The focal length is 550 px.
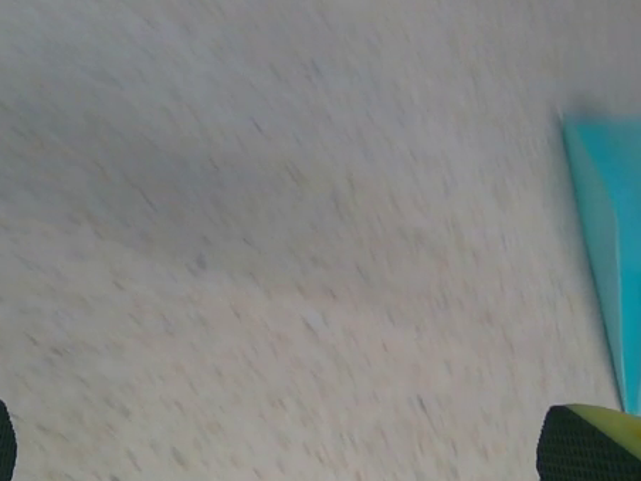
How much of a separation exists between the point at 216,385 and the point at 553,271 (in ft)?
0.727

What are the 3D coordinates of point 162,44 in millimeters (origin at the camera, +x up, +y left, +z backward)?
(110, 89, -299)

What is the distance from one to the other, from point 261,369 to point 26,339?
109mm

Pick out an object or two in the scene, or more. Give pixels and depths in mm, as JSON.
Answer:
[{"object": "plane", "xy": [634, 241], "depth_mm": 346}]

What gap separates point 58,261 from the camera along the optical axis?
0.248 meters

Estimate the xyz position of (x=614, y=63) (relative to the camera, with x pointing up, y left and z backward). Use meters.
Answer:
(0.136, -0.224, -0.438)

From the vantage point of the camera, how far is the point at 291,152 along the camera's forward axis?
1.019 feet

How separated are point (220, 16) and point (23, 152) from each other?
0.139 meters

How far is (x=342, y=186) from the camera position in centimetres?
31.7

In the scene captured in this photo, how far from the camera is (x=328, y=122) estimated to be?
1.068 ft

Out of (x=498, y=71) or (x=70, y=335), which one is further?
(x=498, y=71)

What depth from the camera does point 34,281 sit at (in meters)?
0.242

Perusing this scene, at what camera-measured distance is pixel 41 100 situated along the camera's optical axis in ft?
0.871

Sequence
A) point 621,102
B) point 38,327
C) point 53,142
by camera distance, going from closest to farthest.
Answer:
point 38,327
point 53,142
point 621,102

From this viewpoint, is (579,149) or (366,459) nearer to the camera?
(366,459)

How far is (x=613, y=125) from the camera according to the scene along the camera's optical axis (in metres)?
0.372

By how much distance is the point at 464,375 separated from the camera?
312mm

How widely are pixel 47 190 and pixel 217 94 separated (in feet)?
0.348
